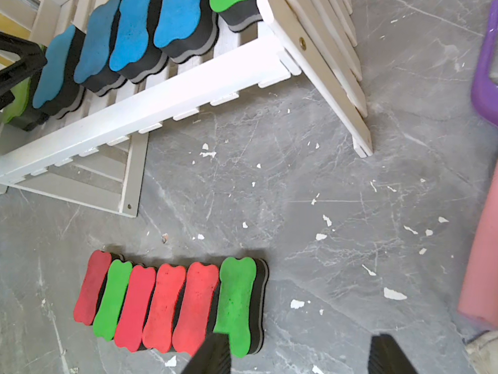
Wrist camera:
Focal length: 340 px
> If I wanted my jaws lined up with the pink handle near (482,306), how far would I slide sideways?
4.4 inches right.
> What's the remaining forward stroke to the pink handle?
3.3 inches.
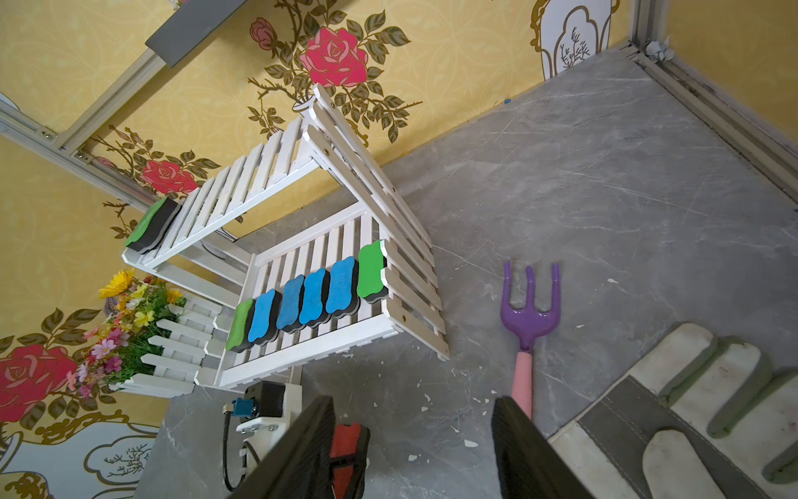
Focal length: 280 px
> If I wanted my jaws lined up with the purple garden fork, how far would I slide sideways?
6.0 inches right.
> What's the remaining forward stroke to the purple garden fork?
8.8 inches.
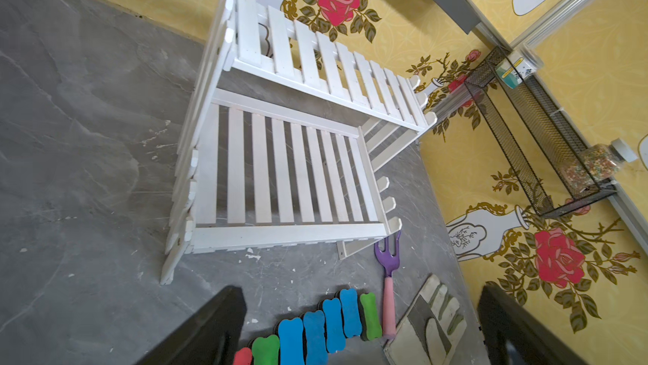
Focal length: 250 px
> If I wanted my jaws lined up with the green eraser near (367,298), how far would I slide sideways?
0.7 inches right.
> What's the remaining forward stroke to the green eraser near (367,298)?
9.9 inches.
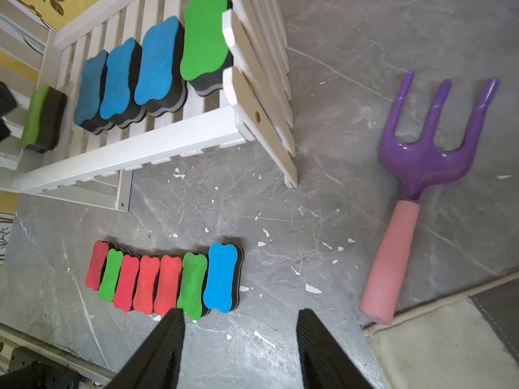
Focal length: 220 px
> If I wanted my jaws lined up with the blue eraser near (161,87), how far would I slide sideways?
2.3 inches left.
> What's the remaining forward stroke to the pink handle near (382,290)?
2.9 inches.
